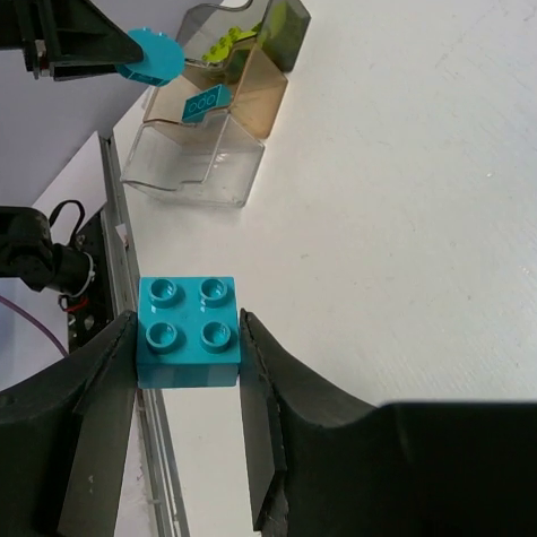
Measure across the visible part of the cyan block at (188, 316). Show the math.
Real span ≈ 3.5 cm
Edge pixels: (188, 277), (188, 387)
Apparent span = 387 − 277 = 110 px
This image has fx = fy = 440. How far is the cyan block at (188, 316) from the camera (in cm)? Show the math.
Depth = focal length × real span ÷ apparent span = 440 × 3.5 ÷ 110 = 14.0 cm
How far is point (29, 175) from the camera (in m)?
0.838
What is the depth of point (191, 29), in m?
0.569
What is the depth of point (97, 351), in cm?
10.6
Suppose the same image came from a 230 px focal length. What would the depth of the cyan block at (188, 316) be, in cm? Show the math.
Depth = focal length × real span ÷ apparent span = 230 × 3.5 ÷ 110 = 7.3 cm
